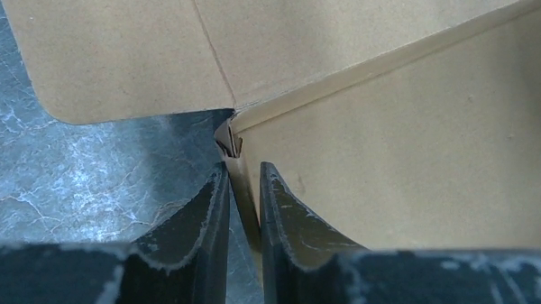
Along the gripper's pointing direction, the box @ (369, 0) lies ahead of the fingertips by 2.4 inches.
Seen from the wrist camera, the box @ (369, 0) is offset from the fingertips by 2.1 inches to the right.
